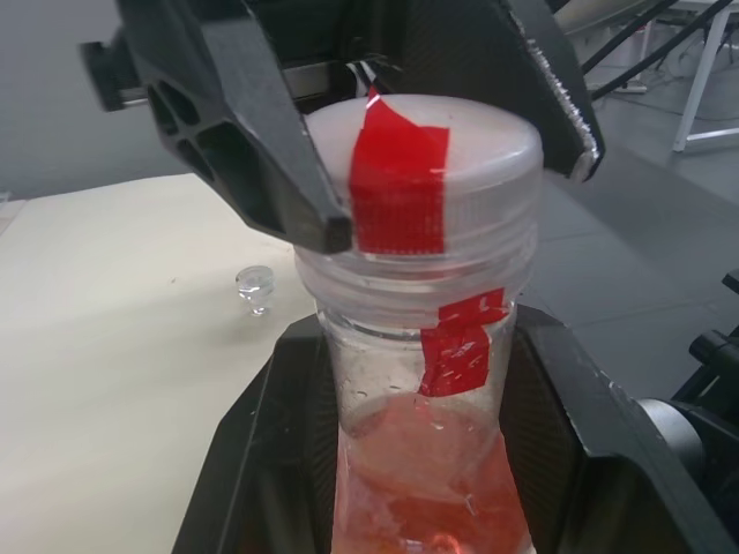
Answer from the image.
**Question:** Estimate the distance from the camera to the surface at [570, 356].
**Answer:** 66 millimetres

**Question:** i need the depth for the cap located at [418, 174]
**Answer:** 55 millimetres

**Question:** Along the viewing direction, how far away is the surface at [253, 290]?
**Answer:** 331 millimetres

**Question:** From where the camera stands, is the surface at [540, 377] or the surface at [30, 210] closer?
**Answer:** the surface at [540, 377]

